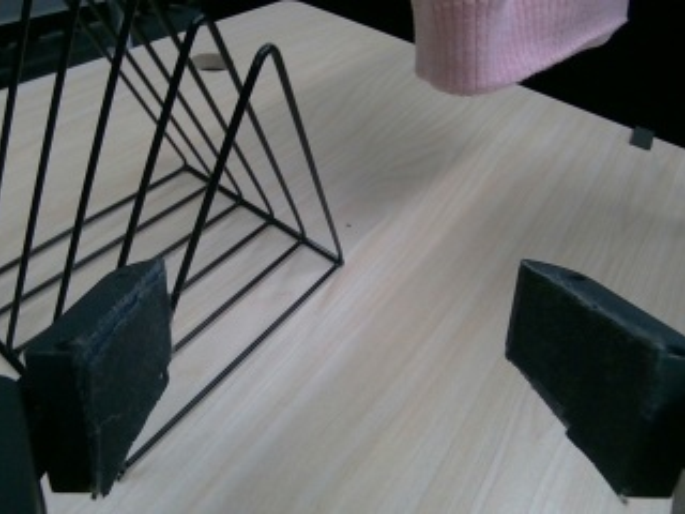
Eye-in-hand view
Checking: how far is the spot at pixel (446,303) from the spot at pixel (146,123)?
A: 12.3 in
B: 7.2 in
A

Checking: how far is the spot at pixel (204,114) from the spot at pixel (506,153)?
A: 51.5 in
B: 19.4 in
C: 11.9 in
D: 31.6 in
C

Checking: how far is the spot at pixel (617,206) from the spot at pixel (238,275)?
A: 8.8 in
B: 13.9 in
B

